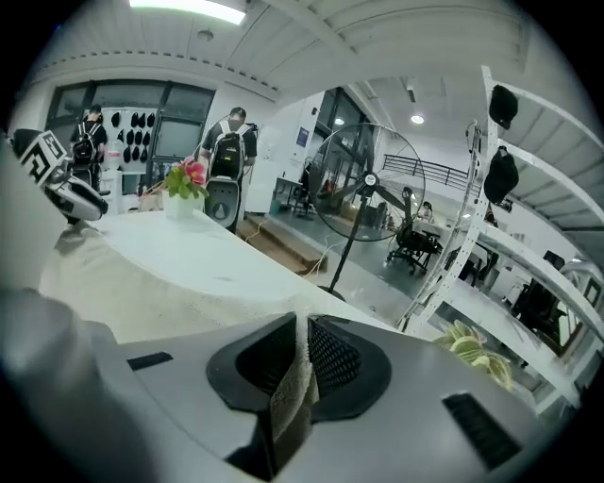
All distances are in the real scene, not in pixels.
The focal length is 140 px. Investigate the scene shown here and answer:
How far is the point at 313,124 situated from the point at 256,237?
3331 mm

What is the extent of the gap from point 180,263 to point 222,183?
1284mm

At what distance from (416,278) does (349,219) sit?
1.464m

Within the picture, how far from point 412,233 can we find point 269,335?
2.340m

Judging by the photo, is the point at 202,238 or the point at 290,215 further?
the point at 290,215

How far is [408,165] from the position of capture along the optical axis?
2.385ft

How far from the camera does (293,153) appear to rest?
10.128 feet

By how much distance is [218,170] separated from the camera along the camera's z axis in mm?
1107

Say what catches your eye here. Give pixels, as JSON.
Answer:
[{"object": "cloth", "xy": [293, 387]}]

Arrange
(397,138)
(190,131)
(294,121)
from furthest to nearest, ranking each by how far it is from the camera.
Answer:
(294,121)
(190,131)
(397,138)

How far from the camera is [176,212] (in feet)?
0.907

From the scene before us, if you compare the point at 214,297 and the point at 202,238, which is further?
the point at 202,238

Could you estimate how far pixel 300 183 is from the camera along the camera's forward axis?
322.5 cm

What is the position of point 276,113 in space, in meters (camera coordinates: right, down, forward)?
(-0.557, -2.807, 2.392)

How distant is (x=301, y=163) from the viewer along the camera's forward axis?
335.9cm

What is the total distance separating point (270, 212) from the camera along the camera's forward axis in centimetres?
287.9

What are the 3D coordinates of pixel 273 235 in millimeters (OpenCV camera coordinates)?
(-423, -133, 1993)

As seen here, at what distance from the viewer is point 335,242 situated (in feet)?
6.942
